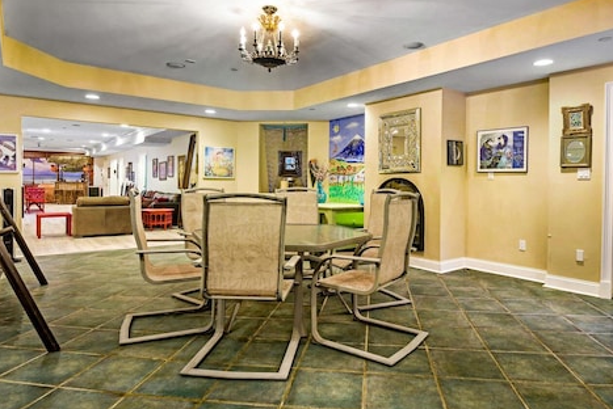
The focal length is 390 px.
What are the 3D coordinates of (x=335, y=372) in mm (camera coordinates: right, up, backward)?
(166, -957, -2267)

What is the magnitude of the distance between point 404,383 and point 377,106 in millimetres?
4236

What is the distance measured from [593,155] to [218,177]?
5779 millimetres

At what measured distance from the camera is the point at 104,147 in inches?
590

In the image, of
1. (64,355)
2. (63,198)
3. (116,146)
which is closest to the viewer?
(64,355)

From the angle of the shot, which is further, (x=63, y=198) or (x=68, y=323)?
(x=63, y=198)

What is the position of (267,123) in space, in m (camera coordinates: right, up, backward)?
(-0.76, 1.57, -7.55)

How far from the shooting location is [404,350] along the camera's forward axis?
254cm

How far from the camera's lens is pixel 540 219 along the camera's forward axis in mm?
4504

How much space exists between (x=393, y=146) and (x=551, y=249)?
227cm

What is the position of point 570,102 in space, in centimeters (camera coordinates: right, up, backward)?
(275, 106, -401)

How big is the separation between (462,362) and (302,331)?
105cm

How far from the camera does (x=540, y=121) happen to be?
444 cm

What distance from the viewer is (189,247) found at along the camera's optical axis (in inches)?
177

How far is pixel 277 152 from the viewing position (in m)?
7.65

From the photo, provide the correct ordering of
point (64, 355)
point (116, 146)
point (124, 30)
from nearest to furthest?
point (64, 355)
point (124, 30)
point (116, 146)

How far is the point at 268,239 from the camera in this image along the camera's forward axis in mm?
2210

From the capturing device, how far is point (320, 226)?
3643 mm

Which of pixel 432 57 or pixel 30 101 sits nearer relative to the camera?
pixel 432 57

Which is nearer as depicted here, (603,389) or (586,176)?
(603,389)

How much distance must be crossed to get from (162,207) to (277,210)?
7.83 m

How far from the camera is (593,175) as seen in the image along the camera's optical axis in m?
3.87

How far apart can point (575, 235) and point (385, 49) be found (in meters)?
2.81
